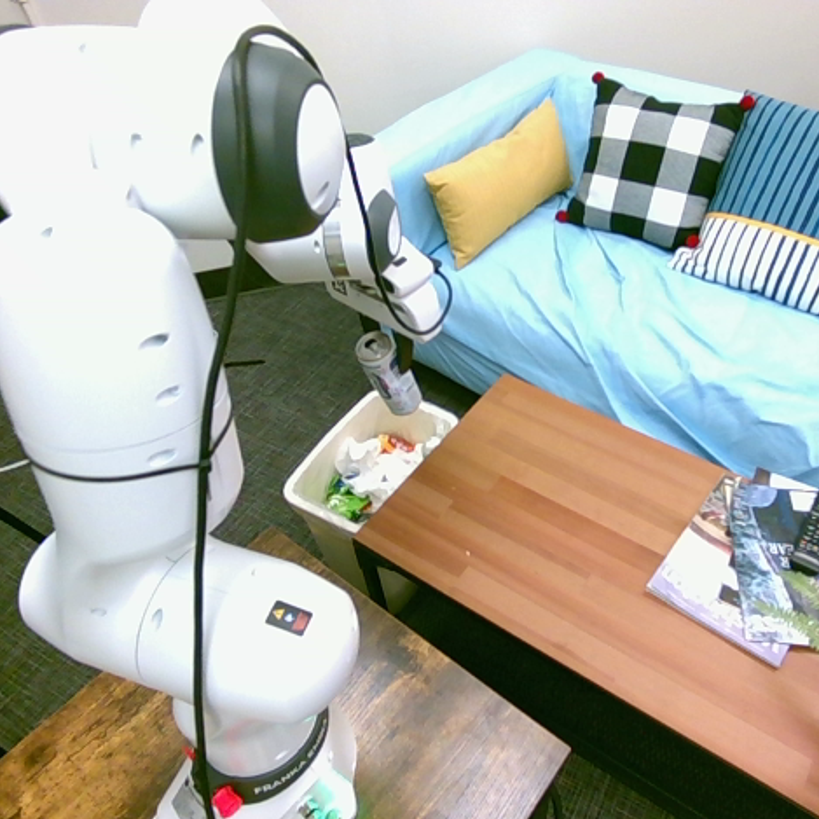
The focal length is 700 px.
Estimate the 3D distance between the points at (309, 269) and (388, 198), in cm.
12.0
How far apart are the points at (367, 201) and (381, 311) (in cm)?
21.1
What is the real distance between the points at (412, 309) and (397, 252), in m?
0.095
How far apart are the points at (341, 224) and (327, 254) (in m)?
0.035
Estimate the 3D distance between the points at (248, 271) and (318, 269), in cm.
7.7
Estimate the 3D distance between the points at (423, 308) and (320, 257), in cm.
16.7
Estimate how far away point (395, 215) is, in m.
0.785
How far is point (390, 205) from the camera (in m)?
0.772
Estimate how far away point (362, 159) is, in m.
0.771
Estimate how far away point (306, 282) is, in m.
0.787
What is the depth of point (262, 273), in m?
0.767
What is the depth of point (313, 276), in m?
0.774
